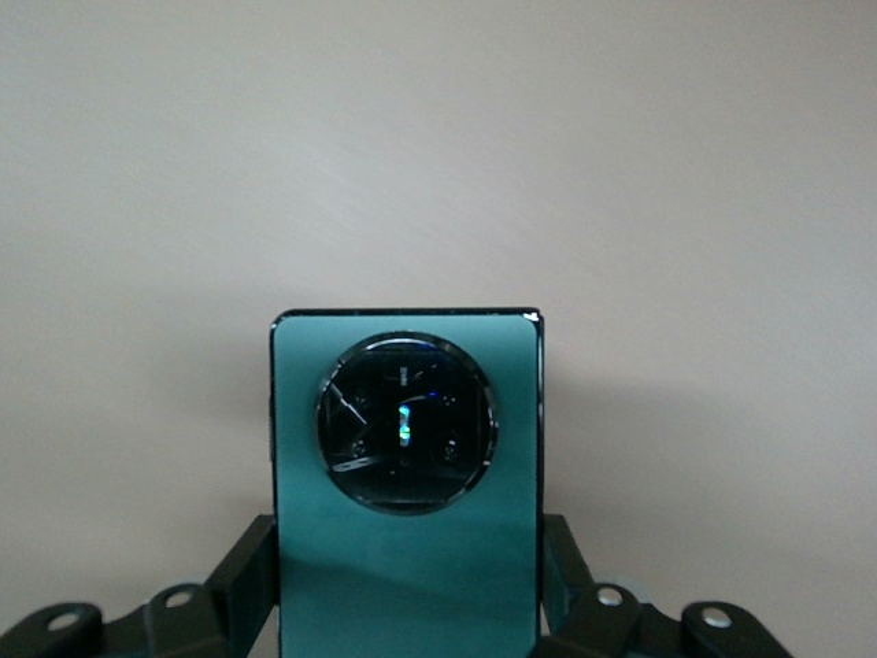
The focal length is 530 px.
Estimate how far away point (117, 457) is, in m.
0.214
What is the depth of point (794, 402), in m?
0.224
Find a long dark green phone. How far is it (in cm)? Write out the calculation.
Pixel: (406, 411)
Edges: (274, 483), (540, 483)
Size in the image = 540 - 274 = 266 px
Actual size ≈ 7.1 cm
Depth = focal length × actual size / size in the image = 530 × 7.1 / 266 = 14.1 cm
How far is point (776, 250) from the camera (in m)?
0.218
